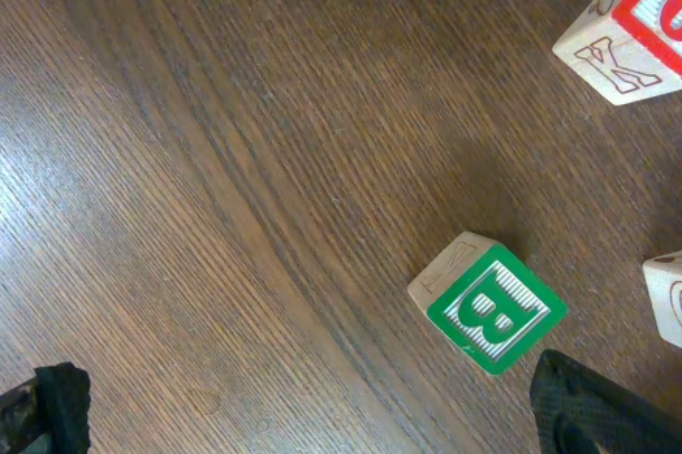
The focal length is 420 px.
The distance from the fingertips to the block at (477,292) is 6.4 centimeters.
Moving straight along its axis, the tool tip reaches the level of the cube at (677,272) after 4.6 centimeters.
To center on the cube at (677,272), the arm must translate right.
